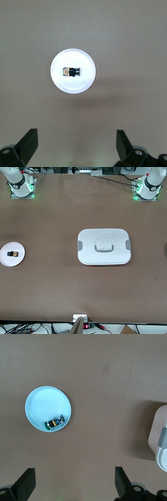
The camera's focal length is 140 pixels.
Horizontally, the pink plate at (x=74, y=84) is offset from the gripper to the left.
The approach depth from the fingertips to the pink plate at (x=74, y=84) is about 0.422 meters.
